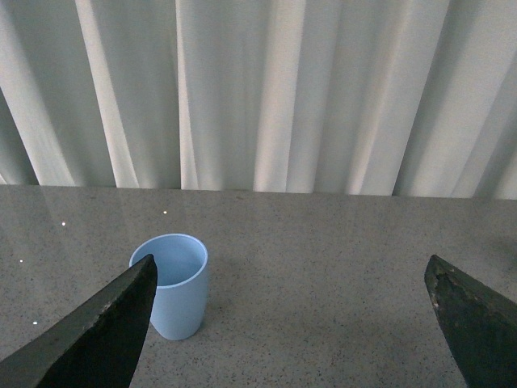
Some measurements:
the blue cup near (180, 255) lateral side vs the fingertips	left
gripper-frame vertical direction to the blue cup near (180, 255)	down
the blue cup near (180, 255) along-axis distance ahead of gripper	21 cm
